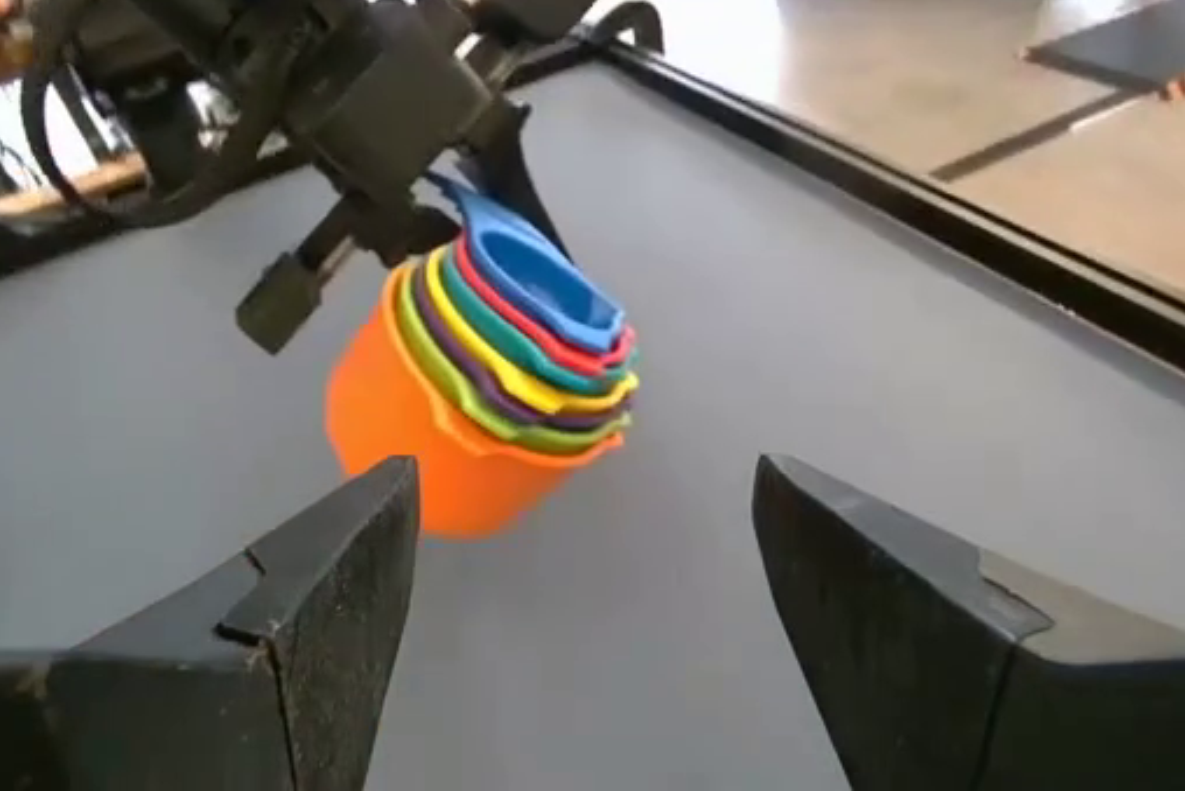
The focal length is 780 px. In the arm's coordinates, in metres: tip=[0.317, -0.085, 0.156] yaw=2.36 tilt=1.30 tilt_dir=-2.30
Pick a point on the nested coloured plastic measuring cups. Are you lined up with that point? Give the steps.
Nested coloured plastic measuring cups: pixel (481, 376)
Going straight down, the gripper lands: below the picture
Gap right in the picture ≈ -0.031 m
Gap up in the picture ≈ 0.076 m
Picture right, in the arm's axes = (cos(yaw), sin(yaw)) = (cos(2.36), sin(2.36)) = (-0.710, 0.704)
Picture up, in the arm's axes = (-sin(yaw), cos(yaw)) = (-0.704, -0.710)
Move = gap right * picture right + gap up * picture up = -0.031 * (-0.710, 0.704) + 0.076 * (-0.704, -0.710) = (-0.031, -0.076) m
New position = tip + move = (0.317, -0.085) + (-0.031, -0.076) = (0.286, -0.161) m
Length of the move = sqrt((-0.031)^2 + (-0.076)^2) = 0.082 m
Lined up (within 0.02 m)? 0.082 >= 0.02, so no
